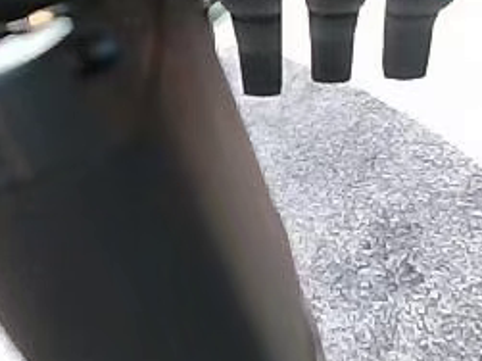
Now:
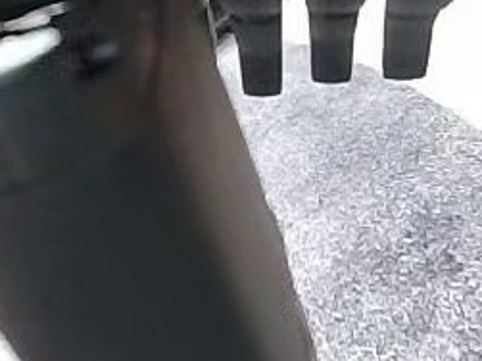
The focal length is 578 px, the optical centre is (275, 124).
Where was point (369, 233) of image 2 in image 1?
[328, 246]
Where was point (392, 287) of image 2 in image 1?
[353, 302]
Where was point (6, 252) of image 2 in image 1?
on the gripper
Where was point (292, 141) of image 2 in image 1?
hidden
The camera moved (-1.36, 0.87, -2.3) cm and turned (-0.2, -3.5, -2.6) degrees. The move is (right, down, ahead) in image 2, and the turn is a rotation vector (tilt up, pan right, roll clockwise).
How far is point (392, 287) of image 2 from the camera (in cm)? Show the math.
Same point in image 1: (353, 302)
Lens distortion: small
Without the rotation = (353, 302) rotated by (0.2, 3.5, 2.6) degrees = (381, 306)
Disparity in y = 306 − 287 = 19 px
Pixels from centre = 306 − 124 = 182 px
Depth = (focal length × move down − pixels from centre × move ahead) ÷ disparity = (578 × 0.87 − 182 × (-2.3)) ÷ 19 = (502.86 − (-418.6)) ÷ 19 = 921.46 ÷ 19 = 48.5 cm
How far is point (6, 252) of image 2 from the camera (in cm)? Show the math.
Same point in image 1: it moves with the camera, so can't triangulate
Depth ≈ 6.0 cm
